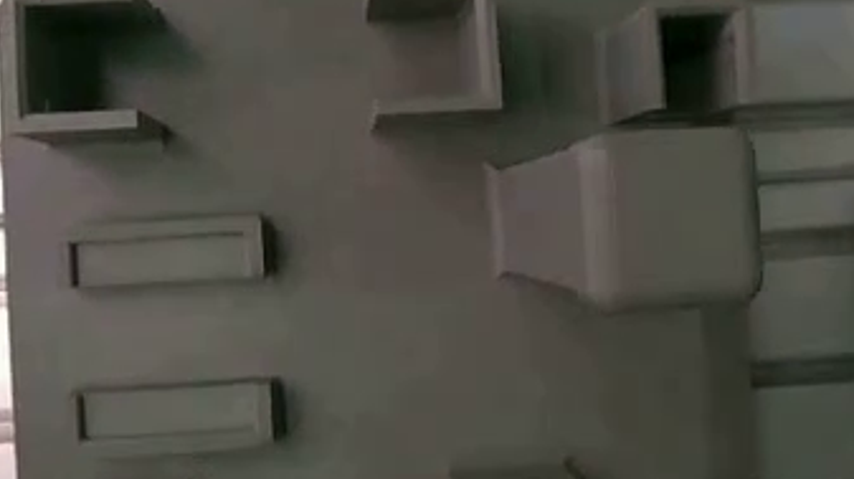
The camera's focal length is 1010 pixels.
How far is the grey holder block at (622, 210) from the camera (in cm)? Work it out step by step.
Real size ≈ 2.8 cm
Opposite edges: (618, 133), (629, 308)
Apparent size = √((629 - 618)² + (308 - 133)²) = 175 px
Distance from the camera = focal length · real size / apparent size = 1010 · 2.8 / 175 = 16.2 cm
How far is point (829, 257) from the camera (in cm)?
31.1
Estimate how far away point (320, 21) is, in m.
0.29
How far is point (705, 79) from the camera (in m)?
0.29
